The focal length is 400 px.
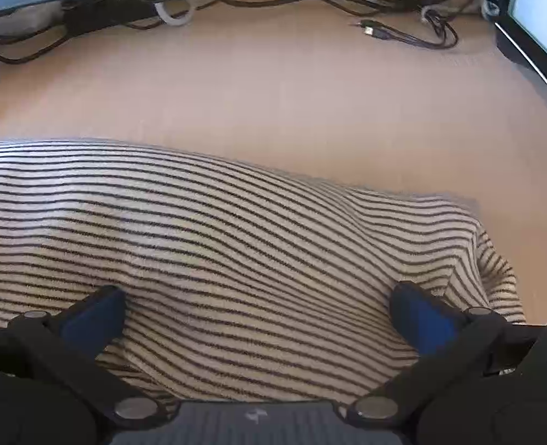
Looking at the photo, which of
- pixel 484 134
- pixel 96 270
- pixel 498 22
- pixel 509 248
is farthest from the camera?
pixel 498 22

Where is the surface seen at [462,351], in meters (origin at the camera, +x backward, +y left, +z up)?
(-0.073, -0.038, -0.026)

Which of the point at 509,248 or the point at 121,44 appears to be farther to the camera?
the point at 121,44

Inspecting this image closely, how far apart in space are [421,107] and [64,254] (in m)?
0.24

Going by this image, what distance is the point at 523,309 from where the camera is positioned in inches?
6.43

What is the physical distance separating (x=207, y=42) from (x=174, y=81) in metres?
0.07

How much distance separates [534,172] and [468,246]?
0.12 meters

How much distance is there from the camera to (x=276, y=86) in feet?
0.94

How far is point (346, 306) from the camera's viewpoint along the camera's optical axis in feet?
0.44

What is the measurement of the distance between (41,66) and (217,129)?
0.785ft

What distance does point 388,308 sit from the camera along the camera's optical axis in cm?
13.5

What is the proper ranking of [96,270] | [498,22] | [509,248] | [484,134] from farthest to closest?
[498,22]
[484,134]
[509,248]
[96,270]

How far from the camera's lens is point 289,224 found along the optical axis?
152 mm

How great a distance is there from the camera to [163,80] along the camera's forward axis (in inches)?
11.90

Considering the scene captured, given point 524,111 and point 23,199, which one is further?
point 524,111

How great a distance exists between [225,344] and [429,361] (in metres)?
0.07

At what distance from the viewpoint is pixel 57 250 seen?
144 millimetres

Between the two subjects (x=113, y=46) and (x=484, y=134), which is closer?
(x=484, y=134)

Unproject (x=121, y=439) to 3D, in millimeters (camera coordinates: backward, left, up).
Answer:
(-51, 22, -32)

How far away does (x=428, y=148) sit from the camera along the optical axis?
240mm

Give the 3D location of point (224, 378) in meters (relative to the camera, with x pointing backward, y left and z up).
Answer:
(-0.119, 0.015, -0.048)

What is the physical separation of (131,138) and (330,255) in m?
0.17

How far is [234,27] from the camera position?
36.6cm
